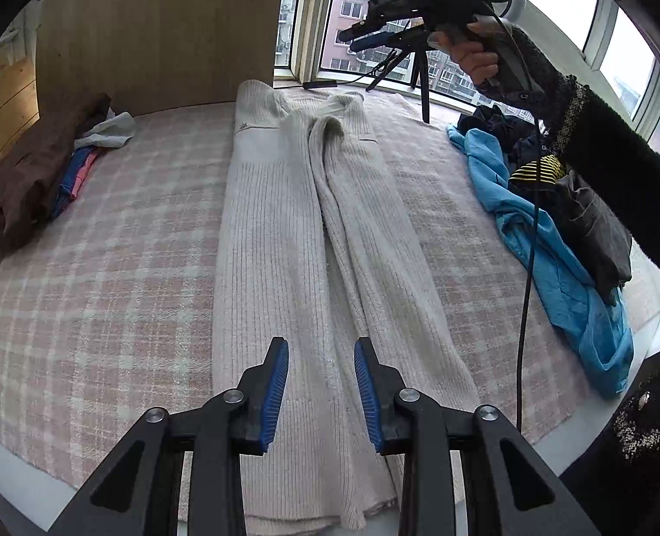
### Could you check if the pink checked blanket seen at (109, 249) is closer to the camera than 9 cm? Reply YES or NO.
NO.

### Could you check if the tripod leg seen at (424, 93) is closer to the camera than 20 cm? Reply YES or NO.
NO.

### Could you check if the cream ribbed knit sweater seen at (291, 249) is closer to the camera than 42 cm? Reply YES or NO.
YES.

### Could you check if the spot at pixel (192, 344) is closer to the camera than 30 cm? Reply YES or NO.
YES.

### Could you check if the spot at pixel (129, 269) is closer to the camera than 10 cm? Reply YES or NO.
NO.

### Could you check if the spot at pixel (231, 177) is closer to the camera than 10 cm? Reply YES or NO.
NO.

